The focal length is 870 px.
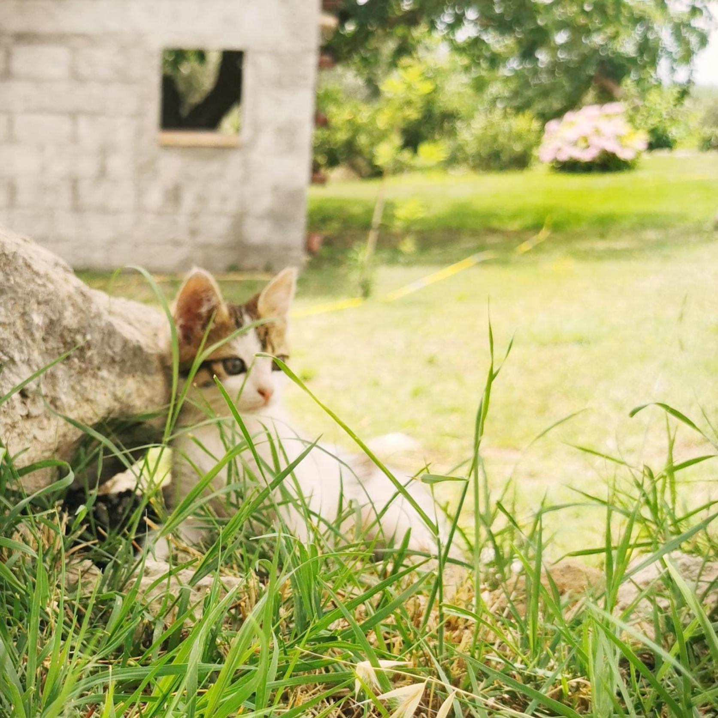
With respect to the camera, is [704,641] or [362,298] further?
[362,298]

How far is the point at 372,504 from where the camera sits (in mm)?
1077

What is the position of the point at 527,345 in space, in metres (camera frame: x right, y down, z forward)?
(0.77, -0.06, 3.97)

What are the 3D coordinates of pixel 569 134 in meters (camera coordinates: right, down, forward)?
(1.75, -1.87, 7.25)

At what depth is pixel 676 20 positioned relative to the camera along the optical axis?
20.8 feet

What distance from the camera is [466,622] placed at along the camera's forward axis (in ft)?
3.81

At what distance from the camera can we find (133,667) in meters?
0.93

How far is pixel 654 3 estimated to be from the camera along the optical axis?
6910 millimetres

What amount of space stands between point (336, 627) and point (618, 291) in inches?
158

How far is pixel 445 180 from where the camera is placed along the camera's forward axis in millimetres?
8711

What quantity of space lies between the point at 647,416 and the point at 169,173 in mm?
3683

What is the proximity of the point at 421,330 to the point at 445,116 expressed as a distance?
519cm

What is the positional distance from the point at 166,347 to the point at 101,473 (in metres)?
0.25

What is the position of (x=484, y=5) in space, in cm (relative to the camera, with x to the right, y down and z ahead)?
(100, -282, 694)

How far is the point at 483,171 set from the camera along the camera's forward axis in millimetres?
8945

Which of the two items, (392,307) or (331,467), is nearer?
(331,467)

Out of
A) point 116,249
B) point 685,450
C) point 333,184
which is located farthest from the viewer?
point 333,184

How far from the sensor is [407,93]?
5.64 meters

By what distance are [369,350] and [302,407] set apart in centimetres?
89

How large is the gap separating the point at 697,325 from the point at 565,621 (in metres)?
3.32

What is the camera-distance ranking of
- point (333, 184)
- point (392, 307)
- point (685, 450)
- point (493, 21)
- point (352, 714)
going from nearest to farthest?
point (352, 714)
point (685, 450)
point (392, 307)
point (493, 21)
point (333, 184)

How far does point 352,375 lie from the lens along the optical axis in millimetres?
3674

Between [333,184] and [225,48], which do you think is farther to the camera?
[333,184]
